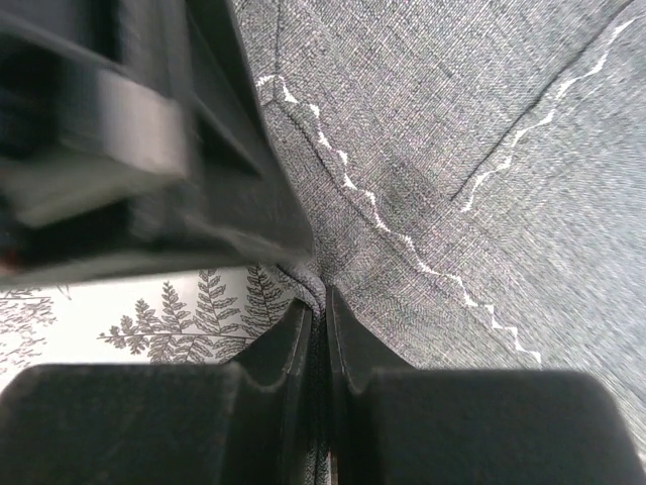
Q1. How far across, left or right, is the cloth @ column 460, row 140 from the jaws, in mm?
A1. My estimate is 51 mm right.

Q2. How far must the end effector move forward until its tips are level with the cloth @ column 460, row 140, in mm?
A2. Around 41 mm to go.

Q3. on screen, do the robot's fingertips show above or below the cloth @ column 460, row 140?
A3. The robot's fingertips appear below the cloth @ column 460, row 140 in the photo.

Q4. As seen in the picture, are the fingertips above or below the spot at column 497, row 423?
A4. In the picture, the fingertips are above the spot at column 497, row 423.

